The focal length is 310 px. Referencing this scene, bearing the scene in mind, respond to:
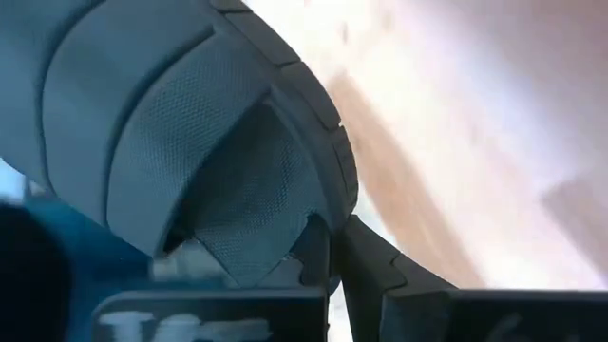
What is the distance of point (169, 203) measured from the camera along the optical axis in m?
0.09

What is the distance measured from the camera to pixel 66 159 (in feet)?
0.30

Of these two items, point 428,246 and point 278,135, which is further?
point 428,246

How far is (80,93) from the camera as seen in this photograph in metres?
0.09

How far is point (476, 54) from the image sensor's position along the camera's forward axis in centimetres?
19.8

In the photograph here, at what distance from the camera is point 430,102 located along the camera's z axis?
0.21 meters

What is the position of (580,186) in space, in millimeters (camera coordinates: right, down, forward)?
(154, 7, 171)

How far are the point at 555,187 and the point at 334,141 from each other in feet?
0.51

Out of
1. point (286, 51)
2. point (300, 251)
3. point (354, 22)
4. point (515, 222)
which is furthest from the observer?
point (354, 22)

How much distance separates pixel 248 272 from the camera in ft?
0.37

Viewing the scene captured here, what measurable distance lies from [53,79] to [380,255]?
0.10 meters

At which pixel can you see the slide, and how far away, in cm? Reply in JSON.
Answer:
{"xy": [332, 228], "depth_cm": 9.2}

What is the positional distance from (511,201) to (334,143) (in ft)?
0.48

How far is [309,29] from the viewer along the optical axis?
0.26m

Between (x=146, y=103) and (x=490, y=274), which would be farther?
(x=490, y=274)

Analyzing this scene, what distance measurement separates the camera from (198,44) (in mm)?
86

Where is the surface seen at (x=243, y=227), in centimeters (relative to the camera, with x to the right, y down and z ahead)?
(-2.1, 1.9, 10.7)

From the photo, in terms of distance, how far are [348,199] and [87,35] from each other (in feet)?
0.29
